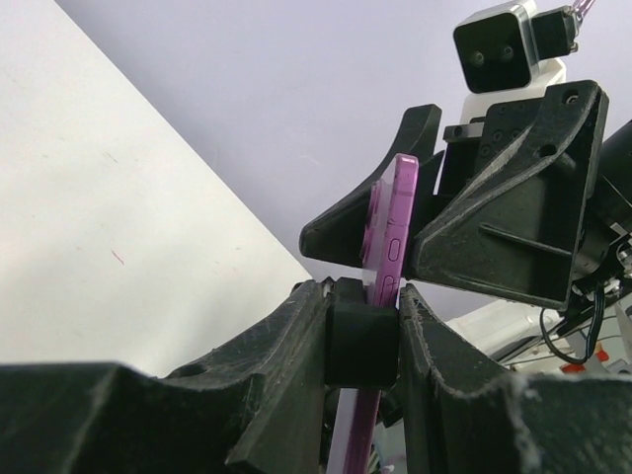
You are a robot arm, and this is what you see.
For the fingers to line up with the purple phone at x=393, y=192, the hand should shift 0.4 inches right.
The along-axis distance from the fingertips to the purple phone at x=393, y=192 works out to 0.8 inches.
